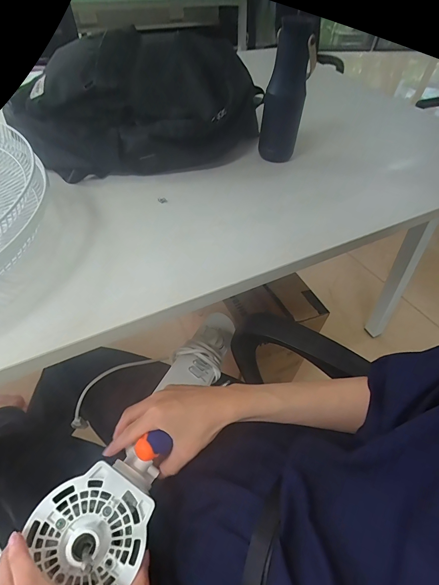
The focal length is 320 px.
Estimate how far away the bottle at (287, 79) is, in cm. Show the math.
Edge pixels: (305, 16), (271, 162)
Real size ≈ 25.5 cm
Size in pixels = sqrt((305 - 271)^2 + (162 - 16)^2) = 150 px
Distance from the camera = focal length * real size / size in pixels = 320 * 25.5 / 150 = 54.4 cm
